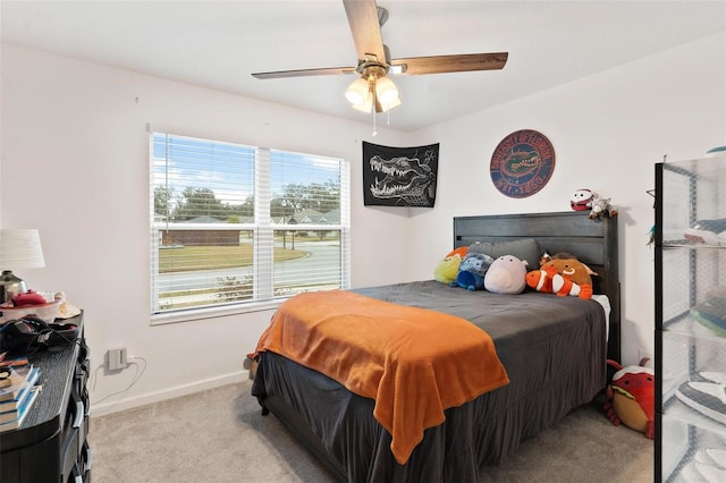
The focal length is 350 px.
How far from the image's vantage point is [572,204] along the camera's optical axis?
2.88 metres

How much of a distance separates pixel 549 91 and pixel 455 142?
3.47ft

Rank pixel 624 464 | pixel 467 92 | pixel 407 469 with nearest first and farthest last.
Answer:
pixel 407 469 < pixel 624 464 < pixel 467 92

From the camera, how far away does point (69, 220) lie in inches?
97.3

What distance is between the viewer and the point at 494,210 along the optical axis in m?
3.58

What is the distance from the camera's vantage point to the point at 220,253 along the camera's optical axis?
317 centimetres

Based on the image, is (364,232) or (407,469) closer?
(407,469)

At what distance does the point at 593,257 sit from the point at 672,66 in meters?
1.42

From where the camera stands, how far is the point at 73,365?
1118mm

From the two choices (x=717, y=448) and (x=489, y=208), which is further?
(x=489, y=208)

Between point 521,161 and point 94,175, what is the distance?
3.53m

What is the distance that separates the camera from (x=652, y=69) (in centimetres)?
253

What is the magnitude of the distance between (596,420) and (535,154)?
216cm

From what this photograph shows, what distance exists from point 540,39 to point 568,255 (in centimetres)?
162

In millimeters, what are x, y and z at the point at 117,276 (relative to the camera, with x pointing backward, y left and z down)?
(-2654, 1851, 261)

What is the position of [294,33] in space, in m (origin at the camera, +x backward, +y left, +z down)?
(-2.19, 0.43, -1.29)

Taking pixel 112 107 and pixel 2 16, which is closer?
pixel 2 16

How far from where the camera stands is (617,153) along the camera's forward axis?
2.72 m

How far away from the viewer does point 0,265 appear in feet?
6.04

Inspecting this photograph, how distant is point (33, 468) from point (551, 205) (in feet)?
11.3

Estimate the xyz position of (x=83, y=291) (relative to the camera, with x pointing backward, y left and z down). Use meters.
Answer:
(-2.51, 2.00, 0.36)

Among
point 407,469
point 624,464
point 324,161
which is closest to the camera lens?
point 407,469

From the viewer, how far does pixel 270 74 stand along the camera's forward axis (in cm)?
194
